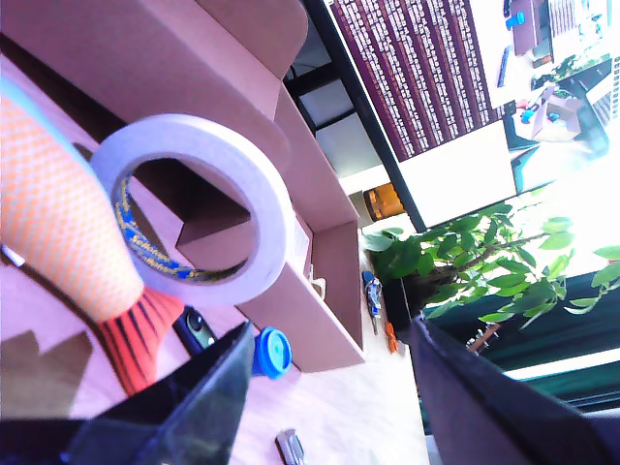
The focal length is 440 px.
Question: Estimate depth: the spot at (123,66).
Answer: 225 mm.

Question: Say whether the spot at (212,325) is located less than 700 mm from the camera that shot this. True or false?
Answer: True.

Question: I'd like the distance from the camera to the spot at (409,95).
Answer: 530 mm.

